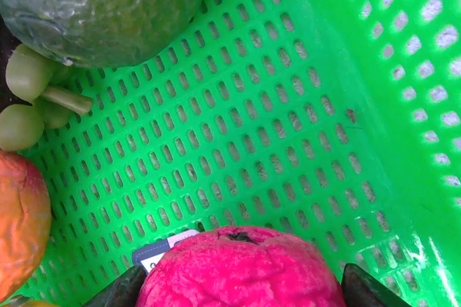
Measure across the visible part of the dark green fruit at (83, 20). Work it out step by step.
Physical span ≈ 5.4 cm
Edge pixels: (5, 20), (188, 20)
Apparent span = 188 − 5 = 183 px
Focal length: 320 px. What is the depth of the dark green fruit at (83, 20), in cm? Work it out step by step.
Distance = focal length × physical span / apparent span = 320 × 5.4 / 183 = 9.4 cm
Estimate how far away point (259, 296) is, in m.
0.070
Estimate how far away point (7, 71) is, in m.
0.103
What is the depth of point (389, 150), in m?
0.109
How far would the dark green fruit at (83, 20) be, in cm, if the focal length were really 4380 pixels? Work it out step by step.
Distance = focal length × physical span / apparent span = 4380 × 5.4 / 183 = 129.2 cm
